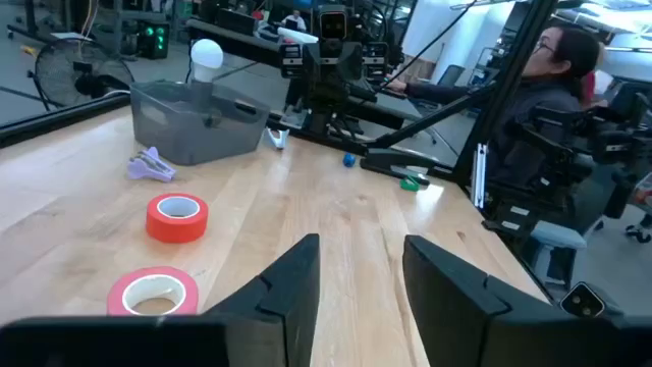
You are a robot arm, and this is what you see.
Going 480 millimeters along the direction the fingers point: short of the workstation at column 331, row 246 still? No
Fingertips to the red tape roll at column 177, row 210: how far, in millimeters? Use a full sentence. Right now, the red tape roll at column 177, row 210 is 297 millimeters from the gripper tips.
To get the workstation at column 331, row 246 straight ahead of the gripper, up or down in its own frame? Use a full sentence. For pointing at the workstation at column 331, row 246, the required vertical shift in the tool frame is down.
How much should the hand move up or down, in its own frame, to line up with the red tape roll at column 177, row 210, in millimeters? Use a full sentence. The TCP, moving up or down in the end effector's frame to center on the red tape roll at column 177, row 210, needs to go 88 millimeters down.
